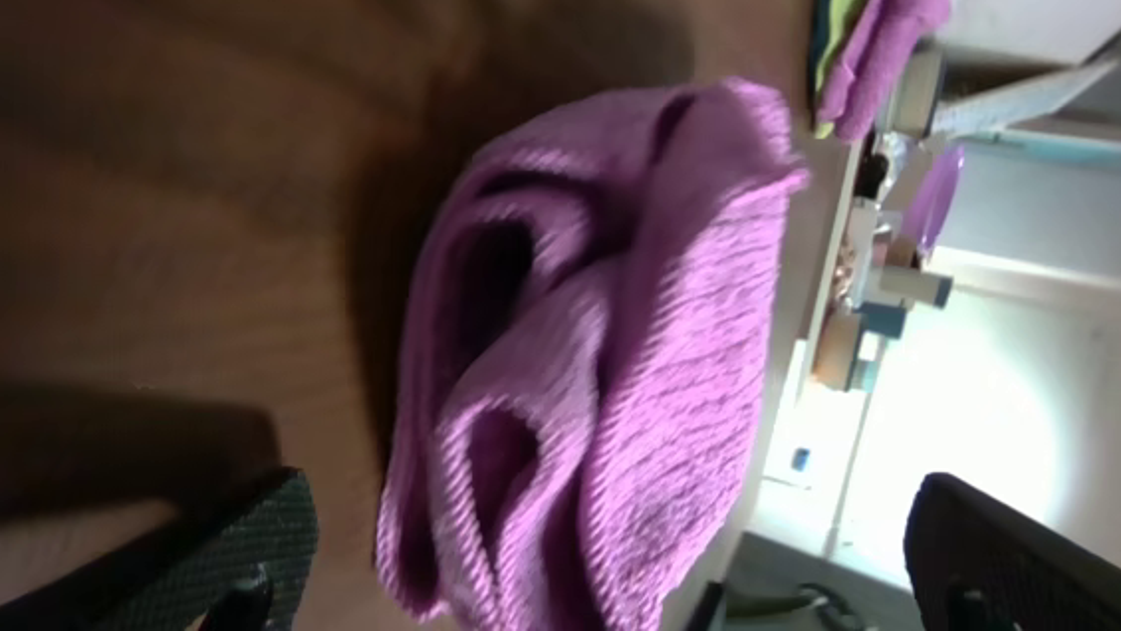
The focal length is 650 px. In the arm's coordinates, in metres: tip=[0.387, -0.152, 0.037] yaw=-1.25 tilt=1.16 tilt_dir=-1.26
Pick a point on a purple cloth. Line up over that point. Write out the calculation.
Purple cloth: pixel (588, 316)
Where the gripper would land: (515, 474)
Gap right in the image ≈ 0.019 m
Gap up in the image ≈ 0.019 m
Image right, in the arm's axes = (cos(yaw), sin(yaw)) = (cos(-1.25), sin(-1.25)) = (0.315, -0.949)
Image up, in the arm's axes = (-sin(yaw), cos(yaw)) = (0.949, 0.315)
Move = gap right × image right + gap up × image up = 0.019 × (0.315, -0.949) + 0.019 × (0.949, 0.315) = (0.024, -0.012) m
Target = tip + move = (0.387, -0.152) + (0.024, -0.012) = (0.411, -0.164) m
Length of the move = √(0.024² + (-0.012)²) = 0.027 m
Lined up to begin with (within 0.02 m)? 0.027 ≥ 0.02, so no
